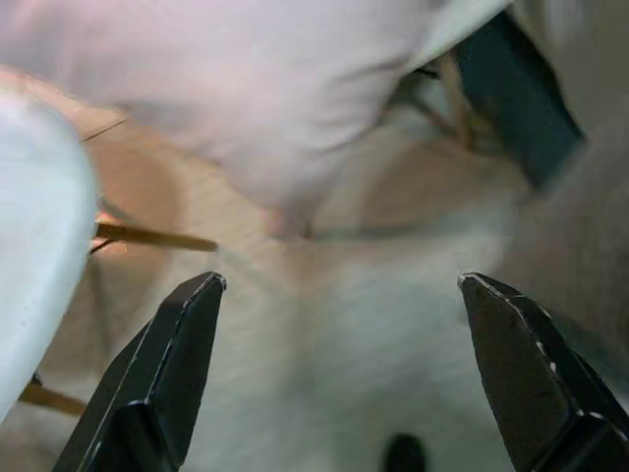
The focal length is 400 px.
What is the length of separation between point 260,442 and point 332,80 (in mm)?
739

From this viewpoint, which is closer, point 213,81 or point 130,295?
point 213,81

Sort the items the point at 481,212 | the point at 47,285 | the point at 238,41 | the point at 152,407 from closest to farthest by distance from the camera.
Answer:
the point at 152,407 → the point at 238,41 → the point at 47,285 → the point at 481,212

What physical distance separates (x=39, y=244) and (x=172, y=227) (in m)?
0.498

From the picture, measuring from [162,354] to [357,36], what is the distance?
0.274 m

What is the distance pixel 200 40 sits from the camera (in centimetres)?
28.5

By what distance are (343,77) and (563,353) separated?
25.6 cm

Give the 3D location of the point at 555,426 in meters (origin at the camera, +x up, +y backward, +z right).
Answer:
(-0.033, -0.068, 0.041)

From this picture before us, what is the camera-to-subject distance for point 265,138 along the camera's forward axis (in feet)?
0.957

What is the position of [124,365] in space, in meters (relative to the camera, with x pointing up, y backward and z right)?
(-0.024, -0.072, -0.035)

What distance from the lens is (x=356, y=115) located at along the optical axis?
1.011 feet

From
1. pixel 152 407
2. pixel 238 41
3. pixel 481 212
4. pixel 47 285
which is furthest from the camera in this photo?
pixel 481 212

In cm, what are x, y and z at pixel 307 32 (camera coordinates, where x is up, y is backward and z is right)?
(13.8, -27.9, -0.8)

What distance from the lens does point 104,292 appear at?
885mm

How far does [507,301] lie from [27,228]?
0.474m

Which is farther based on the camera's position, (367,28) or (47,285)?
(47,285)

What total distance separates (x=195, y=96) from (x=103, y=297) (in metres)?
0.738

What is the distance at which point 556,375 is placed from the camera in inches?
2.76

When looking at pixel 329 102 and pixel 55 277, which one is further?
pixel 55 277

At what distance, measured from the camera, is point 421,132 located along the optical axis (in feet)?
2.821

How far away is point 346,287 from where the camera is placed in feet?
2.668

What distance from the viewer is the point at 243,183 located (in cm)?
32.3

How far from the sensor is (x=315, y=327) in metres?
0.808
